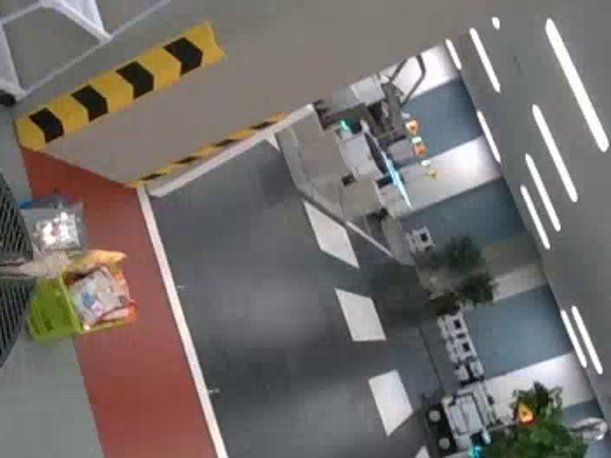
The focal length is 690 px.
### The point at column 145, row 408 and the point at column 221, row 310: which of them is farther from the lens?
The point at column 221, row 310

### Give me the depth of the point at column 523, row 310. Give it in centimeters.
Roughly 1250 centimeters

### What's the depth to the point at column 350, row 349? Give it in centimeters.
Roughly 627 centimeters

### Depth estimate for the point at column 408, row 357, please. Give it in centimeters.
Roughly 946 centimeters

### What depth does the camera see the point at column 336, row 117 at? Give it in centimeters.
Roughly 939 centimeters

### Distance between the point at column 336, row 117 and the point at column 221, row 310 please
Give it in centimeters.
Roughly 613 centimeters

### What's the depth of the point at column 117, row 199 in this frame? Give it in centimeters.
Roughly 296 centimeters

